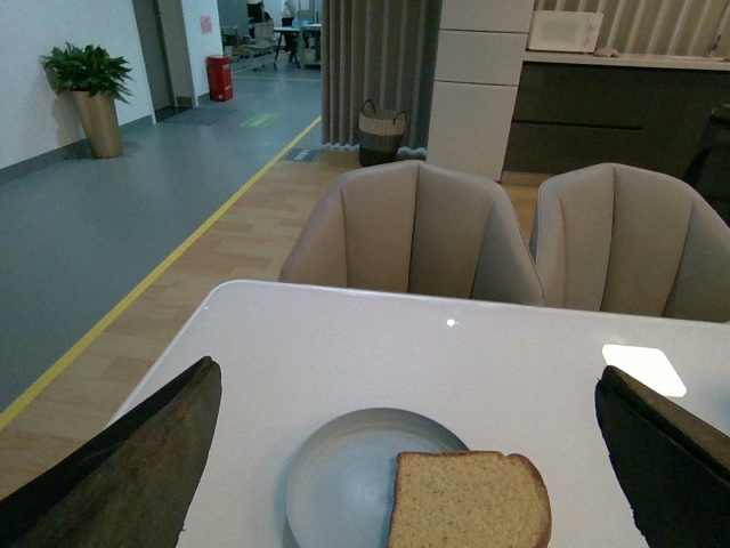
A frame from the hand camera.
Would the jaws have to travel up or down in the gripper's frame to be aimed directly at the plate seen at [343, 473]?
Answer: down
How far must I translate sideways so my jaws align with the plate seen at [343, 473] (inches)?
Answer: left 1.2
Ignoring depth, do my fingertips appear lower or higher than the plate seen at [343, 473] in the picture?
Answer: higher
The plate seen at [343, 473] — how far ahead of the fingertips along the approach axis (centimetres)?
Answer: 23.3
